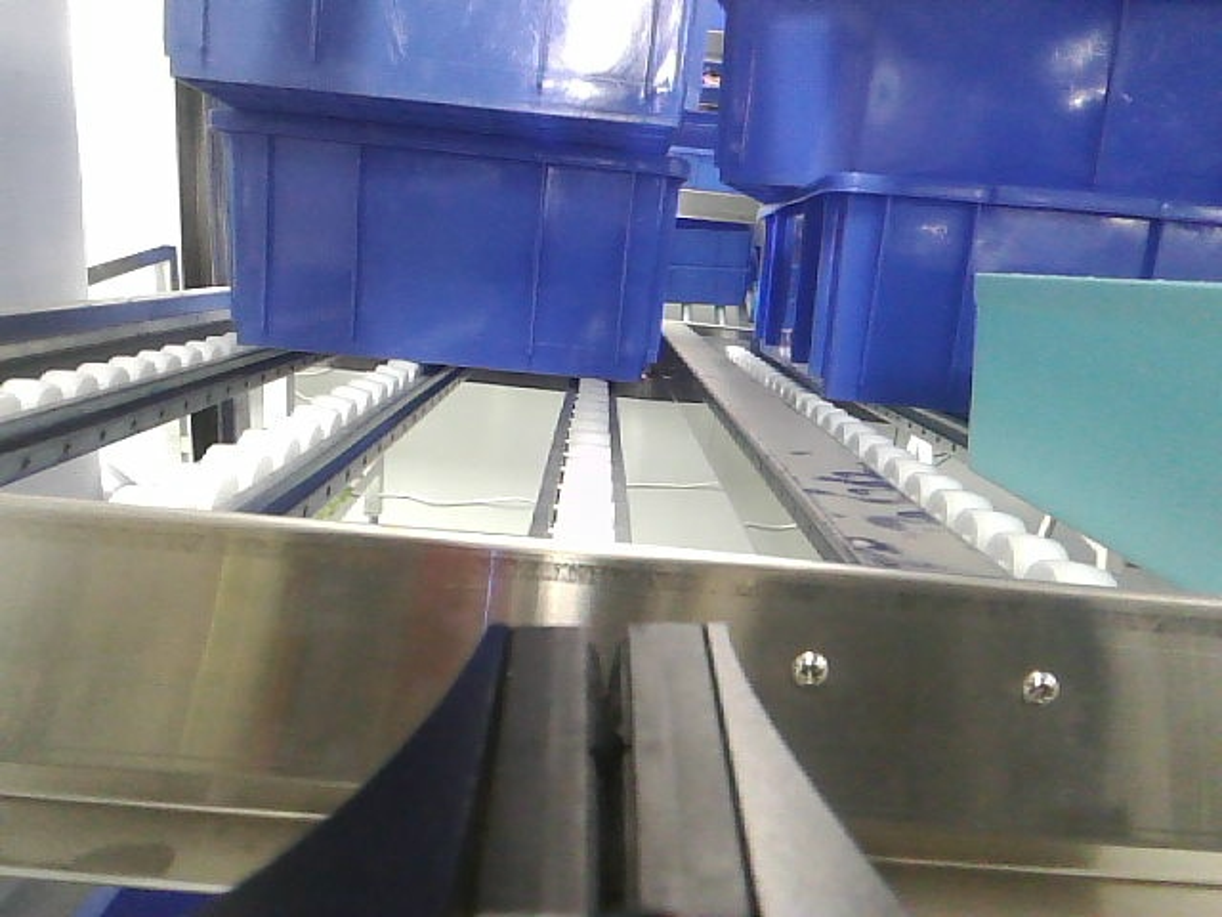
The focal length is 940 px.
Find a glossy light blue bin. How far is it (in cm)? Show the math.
Pixel: (554, 71)
Edge pixels: (176, 76), (699, 76)
Size in pixels = 699 − 176 = 523 px
Physical size ≈ 34.4 cm
Depth = focal length × physical size / size in pixels = 940 × 34.4 / 523 = 61.8 cm
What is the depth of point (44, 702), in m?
0.229
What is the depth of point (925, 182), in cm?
65.8
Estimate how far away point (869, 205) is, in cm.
66.8
